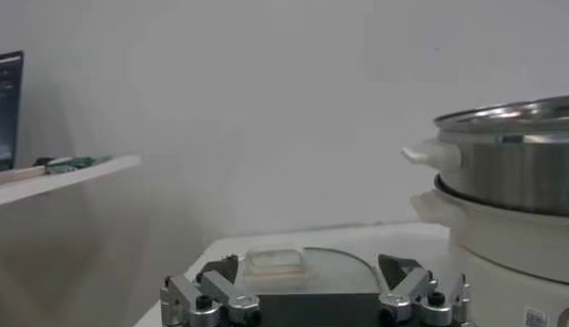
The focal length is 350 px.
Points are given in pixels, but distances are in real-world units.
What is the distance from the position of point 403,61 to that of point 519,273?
456 mm

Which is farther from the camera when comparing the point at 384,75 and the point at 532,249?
the point at 384,75

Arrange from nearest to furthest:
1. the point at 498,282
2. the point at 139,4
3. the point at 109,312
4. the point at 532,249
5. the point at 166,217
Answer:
the point at 532,249 < the point at 498,282 < the point at 139,4 < the point at 166,217 < the point at 109,312

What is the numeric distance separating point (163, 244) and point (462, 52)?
734mm

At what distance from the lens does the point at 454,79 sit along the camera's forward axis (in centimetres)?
63.8

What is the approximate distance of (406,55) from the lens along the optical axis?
2.119 ft

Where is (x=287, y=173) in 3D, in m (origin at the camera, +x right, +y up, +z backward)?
(0.006, -0.020, -0.726)

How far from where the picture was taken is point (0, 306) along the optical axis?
0.918 meters

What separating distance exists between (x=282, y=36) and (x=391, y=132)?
0.277 meters

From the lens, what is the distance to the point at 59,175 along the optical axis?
0.481m

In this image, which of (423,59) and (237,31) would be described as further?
(237,31)

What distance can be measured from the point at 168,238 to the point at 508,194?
0.700 m

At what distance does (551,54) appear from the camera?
0.601 meters

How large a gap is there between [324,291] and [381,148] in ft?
1.051

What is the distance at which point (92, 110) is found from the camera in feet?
2.534

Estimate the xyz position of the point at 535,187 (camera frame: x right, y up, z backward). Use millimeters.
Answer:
(192, -19, -261)

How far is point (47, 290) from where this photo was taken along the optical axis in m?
0.882

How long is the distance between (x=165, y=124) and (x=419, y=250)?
55.7 centimetres

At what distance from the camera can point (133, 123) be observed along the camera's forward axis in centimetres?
76.1

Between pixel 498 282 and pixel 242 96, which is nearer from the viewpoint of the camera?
pixel 498 282

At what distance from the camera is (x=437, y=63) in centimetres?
63.9

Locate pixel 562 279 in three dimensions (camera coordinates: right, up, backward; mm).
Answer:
(217, -90, -262)

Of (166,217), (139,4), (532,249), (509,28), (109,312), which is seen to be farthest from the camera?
(109,312)
